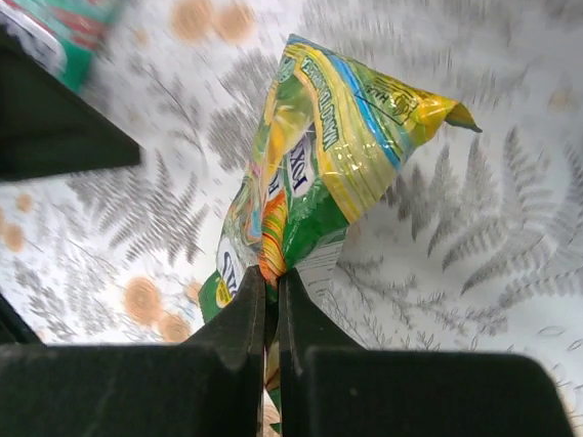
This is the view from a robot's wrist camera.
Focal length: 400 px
**Question:** The surface at (362, 108) from the surface at (82, 190), distance? Report lengths in cm.
**Answer:** 32.5 cm

**Question:** Tell me the distance from the viewpoint to the surface at (78, 291). Report lengths in cm.
**Answer:** 36.7 cm

**Question:** Please report the distance between the lens and the surface at (572, 328). Report lengths in cm.
**Answer:** 22.9 cm

**Question:** How much farther than the surface at (383, 159) is the surface at (82, 190) from the camera? Report lengths in cm.
**Answer:** 25.1 cm

**Question:** For this image, is the surface at (362, 108) less than 20 cm away from the camera? Write 1 for yes and 0 for no.
**Answer:** 1

**Question:** Judging from the image, how far is the surface at (572, 328) from the surface at (383, 159)? Report lengths in cm.
**Answer:** 19.2 cm

**Question:** Where along the depth axis is the surface at (134, 228), counting from the camera? Report lengths in cm.
**Answer:** 34.2 cm

